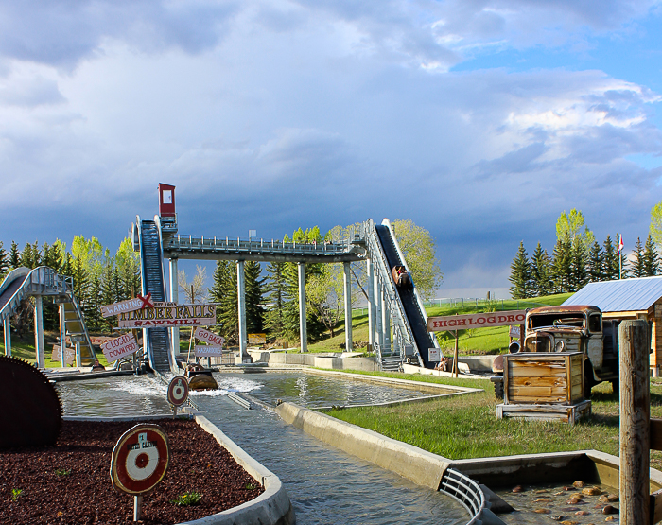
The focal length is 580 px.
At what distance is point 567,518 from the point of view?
7.48m

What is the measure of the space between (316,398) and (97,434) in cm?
1115

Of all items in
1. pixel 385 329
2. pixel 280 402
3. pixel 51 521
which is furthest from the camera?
pixel 385 329

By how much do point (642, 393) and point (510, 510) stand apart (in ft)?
12.6

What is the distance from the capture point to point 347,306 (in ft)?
186

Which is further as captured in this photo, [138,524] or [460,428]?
[460,428]

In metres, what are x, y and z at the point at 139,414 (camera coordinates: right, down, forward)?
(-5.09, 4.05, 15.30)

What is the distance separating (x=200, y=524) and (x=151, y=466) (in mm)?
1078

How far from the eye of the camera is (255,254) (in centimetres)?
5256

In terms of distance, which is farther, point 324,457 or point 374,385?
point 374,385

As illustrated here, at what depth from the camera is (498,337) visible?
46.0m

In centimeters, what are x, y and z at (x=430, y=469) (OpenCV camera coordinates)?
(156, 323, 898)

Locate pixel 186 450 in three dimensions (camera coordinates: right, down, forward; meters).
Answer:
(-2.52, 3.29, 10.07)

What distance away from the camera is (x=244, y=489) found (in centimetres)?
758

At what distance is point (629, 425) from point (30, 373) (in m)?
9.64

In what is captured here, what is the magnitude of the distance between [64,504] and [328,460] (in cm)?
540

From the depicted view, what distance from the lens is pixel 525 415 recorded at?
12.6m

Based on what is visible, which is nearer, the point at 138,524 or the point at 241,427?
the point at 138,524

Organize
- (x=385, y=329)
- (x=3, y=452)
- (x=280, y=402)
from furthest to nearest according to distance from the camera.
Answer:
1. (x=385, y=329)
2. (x=280, y=402)
3. (x=3, y=452)

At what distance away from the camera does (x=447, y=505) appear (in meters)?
8.04

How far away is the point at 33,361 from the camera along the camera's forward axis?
61.7m

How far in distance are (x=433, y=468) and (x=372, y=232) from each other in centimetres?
3962

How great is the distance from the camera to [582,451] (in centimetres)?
924
